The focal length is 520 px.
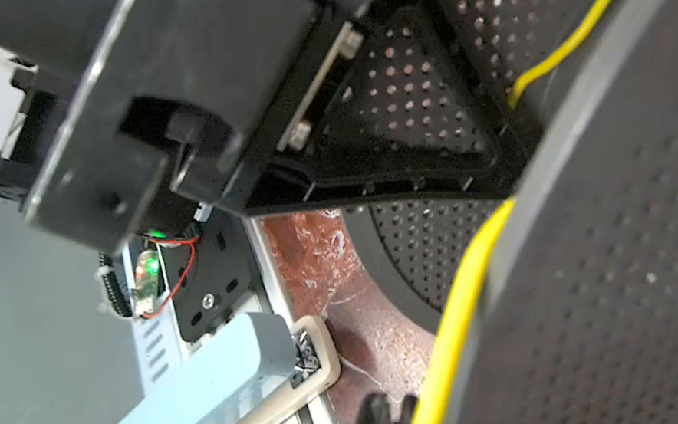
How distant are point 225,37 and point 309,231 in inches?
11.99

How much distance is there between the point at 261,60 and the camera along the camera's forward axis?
68 mm

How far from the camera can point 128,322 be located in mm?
443

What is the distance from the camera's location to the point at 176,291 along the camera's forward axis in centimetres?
41.0

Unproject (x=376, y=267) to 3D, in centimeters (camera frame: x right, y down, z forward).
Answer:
(1.2, 1.5, 15.8)

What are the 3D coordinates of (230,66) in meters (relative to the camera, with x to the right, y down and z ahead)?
(-0.014, -0.018, 0.067)

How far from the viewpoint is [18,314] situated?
1.747ft

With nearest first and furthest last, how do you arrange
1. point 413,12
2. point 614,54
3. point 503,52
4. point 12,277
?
point 614,54 < point 413,12 < point 503,52 < point 12,277

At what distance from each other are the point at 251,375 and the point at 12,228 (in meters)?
0.431

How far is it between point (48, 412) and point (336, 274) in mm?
278

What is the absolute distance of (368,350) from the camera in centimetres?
32.0

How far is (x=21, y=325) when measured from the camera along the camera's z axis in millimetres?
522

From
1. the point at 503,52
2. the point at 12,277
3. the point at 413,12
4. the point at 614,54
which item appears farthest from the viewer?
the point at 12,277

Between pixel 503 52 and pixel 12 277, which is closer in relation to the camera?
pixel 503 52

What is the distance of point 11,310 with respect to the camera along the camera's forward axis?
54.1cm

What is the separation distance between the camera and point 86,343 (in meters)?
0.465

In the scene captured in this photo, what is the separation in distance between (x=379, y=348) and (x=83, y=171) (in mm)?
264

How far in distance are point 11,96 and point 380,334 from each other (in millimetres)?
242

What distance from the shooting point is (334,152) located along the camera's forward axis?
118mm

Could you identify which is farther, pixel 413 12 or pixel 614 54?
pixel 413 12

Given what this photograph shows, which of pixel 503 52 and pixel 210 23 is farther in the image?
pixel 503 52

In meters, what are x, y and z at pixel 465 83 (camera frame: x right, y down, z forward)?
(0.029, -0.028, 0.115)

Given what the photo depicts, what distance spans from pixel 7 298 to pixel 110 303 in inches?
6.34
